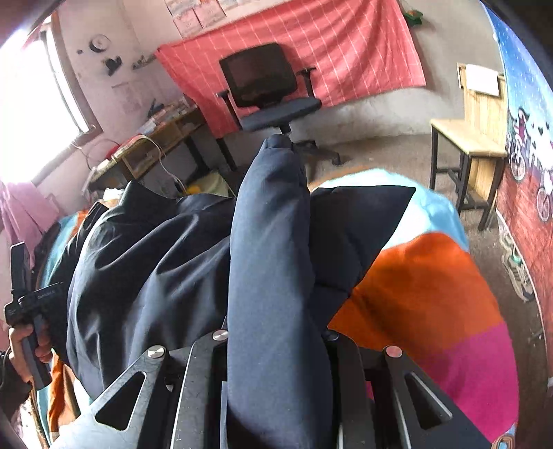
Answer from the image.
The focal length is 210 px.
farther from camera: point [332, 235] or point [149, 260]? Reply in plain English.
Point [149, 260] is further.
Between point [331, 156] and point [434, 353], how far is it? Reply in plain English.
I get 53.4 inches.
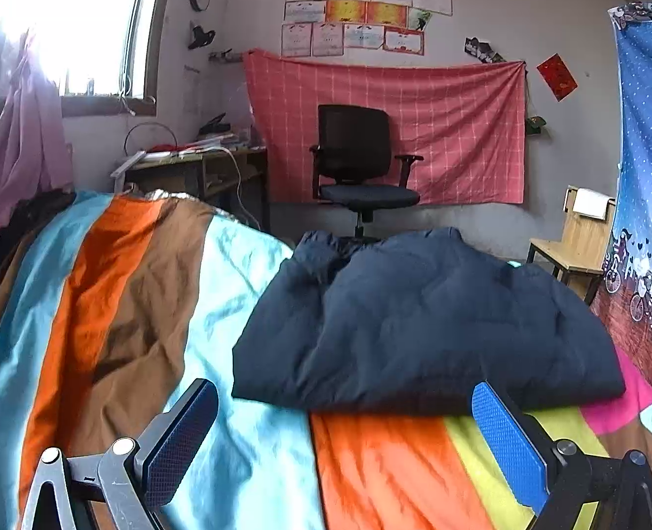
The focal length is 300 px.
farther from camera: point [396, 287] or point [420, 123]? Reply in plain English.
Point [420, 123] is further.
Between point [420, 123] and point [279, 422], how far is it? Reply in plain English.
I get 73.4 inches.
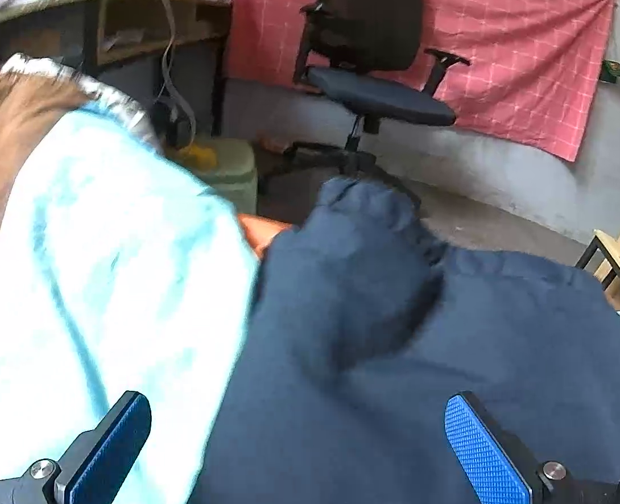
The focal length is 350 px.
farther from camera: point [69, 150] or point [510, 95]? Reply in plain English.
Point [510, 95] is further.
Between point [499, 123] and point [510, 95], how far is it? Reply in plain English.
I get 6.3 inches.
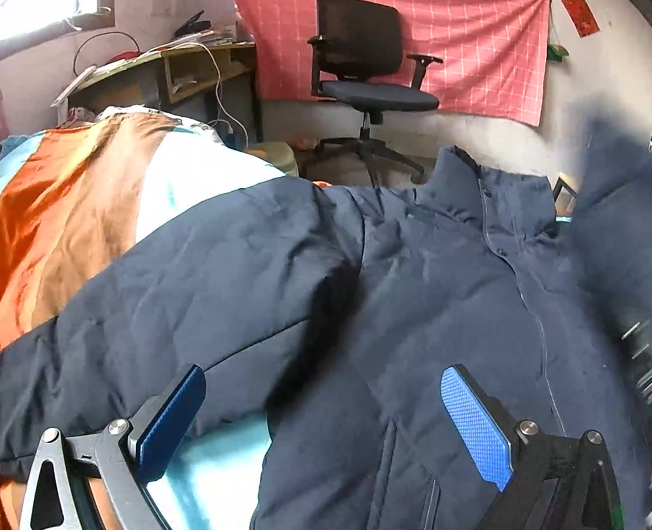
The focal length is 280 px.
farther from camera: point [277, 119] or point [199, 485]? Reply in plain English.
Point [277, 119] is further.
Between point [269, 395] and point [277, 119], how far is it? Reply in plain English.
I get 64.9 inches.
